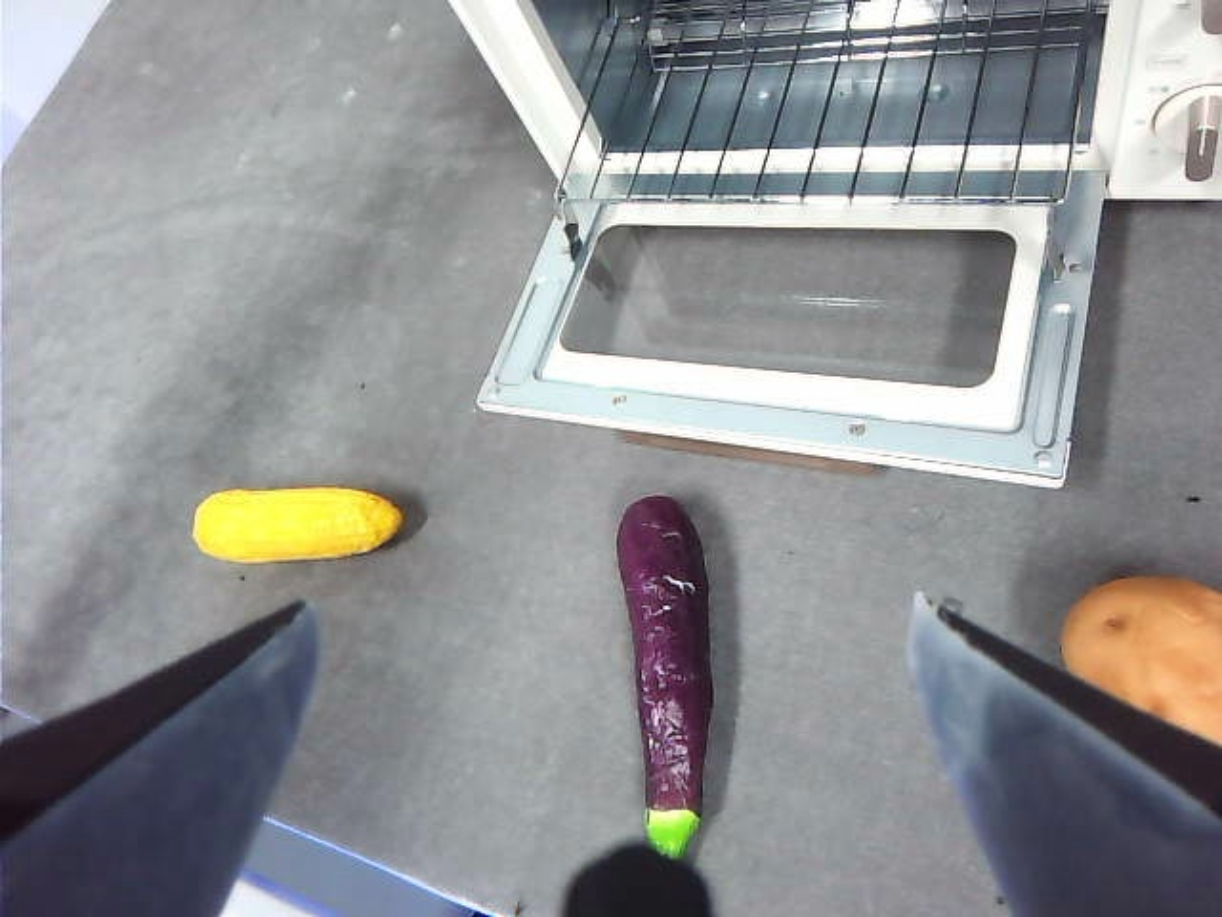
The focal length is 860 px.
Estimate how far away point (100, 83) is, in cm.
84.5
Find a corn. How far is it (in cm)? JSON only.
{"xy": [296, 522], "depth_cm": 48.1}
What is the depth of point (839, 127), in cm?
47.6
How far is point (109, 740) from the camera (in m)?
0.070
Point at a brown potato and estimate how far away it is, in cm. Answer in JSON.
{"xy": [1146, 656], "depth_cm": 30.4}
